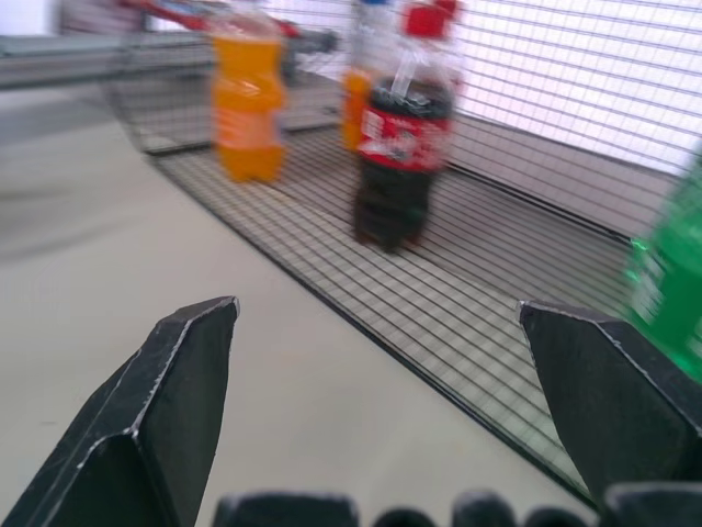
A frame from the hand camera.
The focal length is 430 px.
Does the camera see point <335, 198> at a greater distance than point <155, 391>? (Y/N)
Y

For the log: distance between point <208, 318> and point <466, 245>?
~11.3 inches

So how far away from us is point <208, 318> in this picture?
~3.3 inches

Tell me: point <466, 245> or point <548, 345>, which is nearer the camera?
point <548, 345>

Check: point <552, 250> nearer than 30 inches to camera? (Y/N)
Y

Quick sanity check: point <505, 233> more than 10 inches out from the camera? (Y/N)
Y

